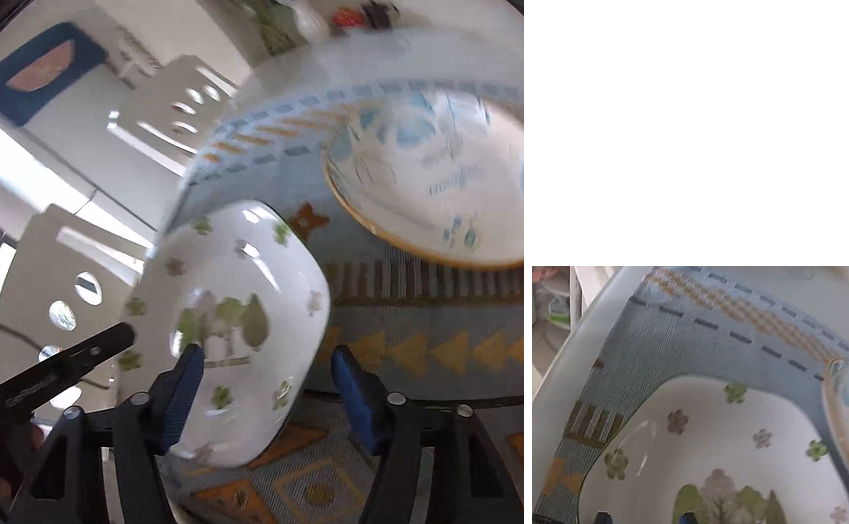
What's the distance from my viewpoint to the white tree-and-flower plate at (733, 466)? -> about 180 mm
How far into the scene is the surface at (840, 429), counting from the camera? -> about 241 mm
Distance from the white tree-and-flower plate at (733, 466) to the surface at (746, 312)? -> about 214 mm
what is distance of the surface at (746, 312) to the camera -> about 322 mm
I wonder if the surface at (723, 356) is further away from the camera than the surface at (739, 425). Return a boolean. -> true
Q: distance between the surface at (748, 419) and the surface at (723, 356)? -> about 84 mm
